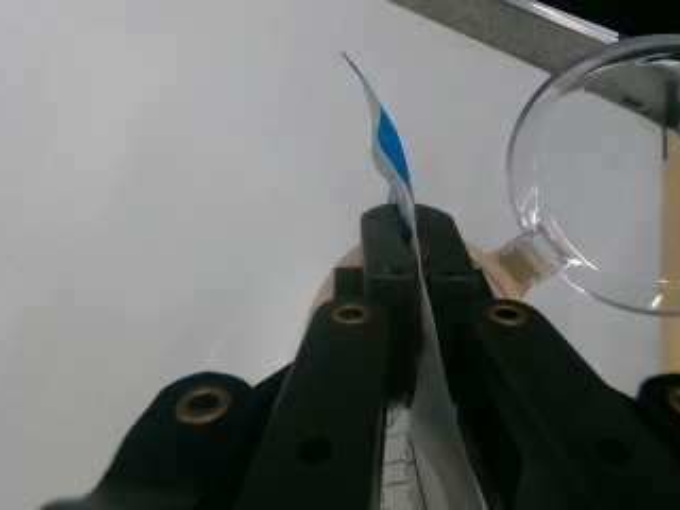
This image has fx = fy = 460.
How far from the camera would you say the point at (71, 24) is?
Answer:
Roughly 0.279 meters
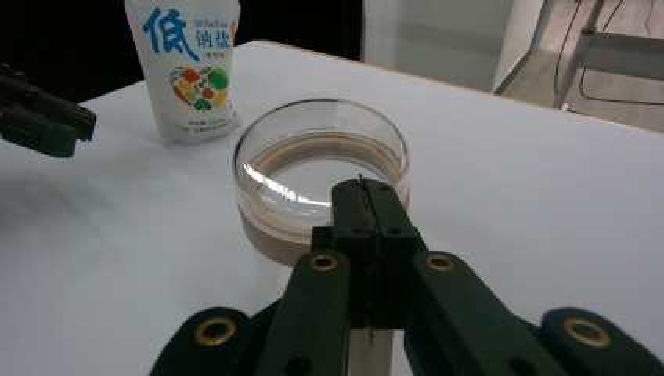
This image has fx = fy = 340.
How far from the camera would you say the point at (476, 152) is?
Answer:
Roughly 0.326 meters
